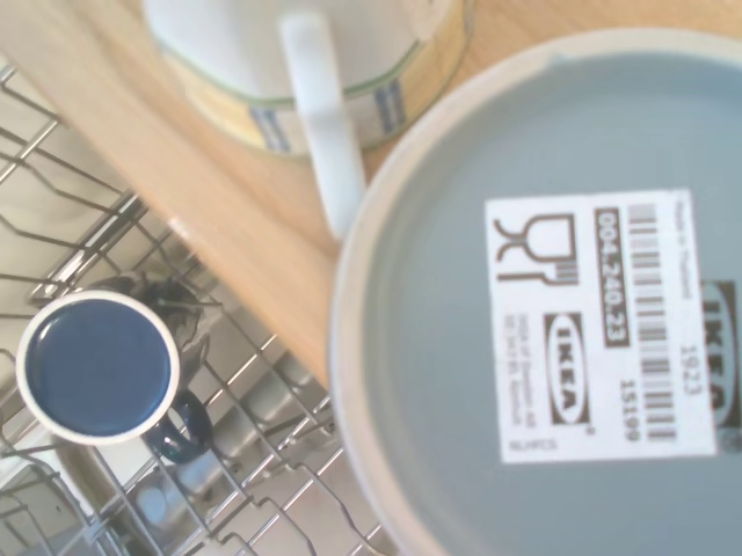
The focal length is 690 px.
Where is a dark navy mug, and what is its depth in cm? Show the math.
Location: (99, 368)
Edge pixels: (17, 351), (180, 383)
Span in pixels = sqrt((180 - 17)^2 + (383 - 351)^2) = 166 px
Actual span: about 8.5 cm
Depth = focal length * actual span / span in pixels = 690 * 8.5 / 166 = 35.3 cm
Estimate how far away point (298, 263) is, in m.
0.177
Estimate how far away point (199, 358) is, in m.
0.457
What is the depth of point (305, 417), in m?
0.449
